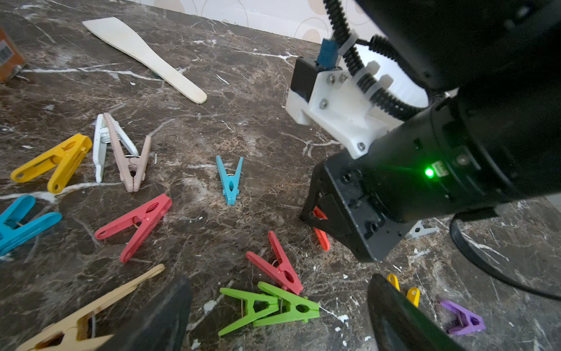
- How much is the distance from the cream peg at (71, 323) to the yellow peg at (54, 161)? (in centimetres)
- 13.1 cm
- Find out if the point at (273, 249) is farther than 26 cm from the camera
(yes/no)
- No
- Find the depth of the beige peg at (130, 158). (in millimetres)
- 184 mm
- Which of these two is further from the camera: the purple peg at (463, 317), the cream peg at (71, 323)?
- The purple peg
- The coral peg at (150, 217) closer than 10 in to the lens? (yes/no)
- Yes
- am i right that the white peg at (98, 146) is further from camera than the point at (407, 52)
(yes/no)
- Yes
